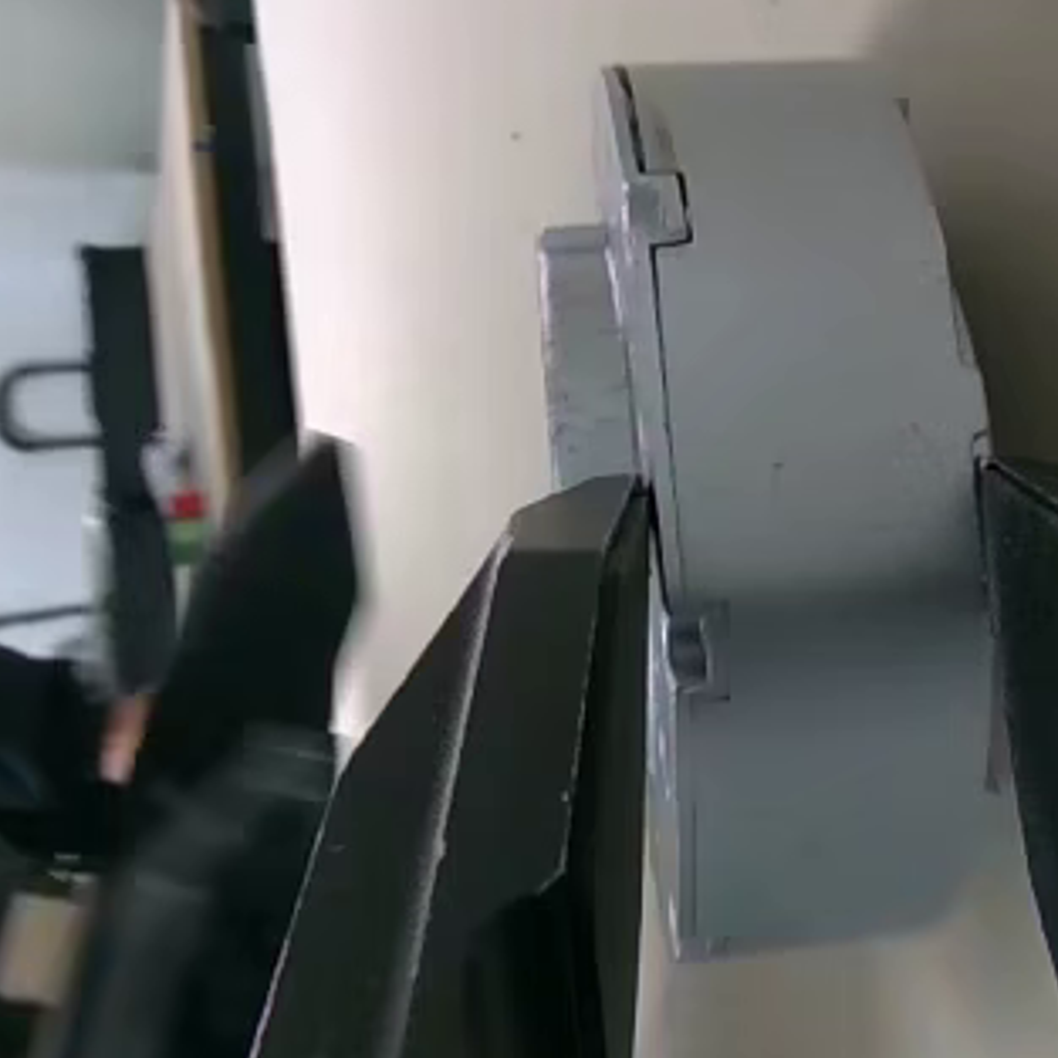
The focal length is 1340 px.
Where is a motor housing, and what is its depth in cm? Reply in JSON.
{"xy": [796, 441], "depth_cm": 9.5}
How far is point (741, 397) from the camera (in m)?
0.10
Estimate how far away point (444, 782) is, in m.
0.07
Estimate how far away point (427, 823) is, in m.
0.06
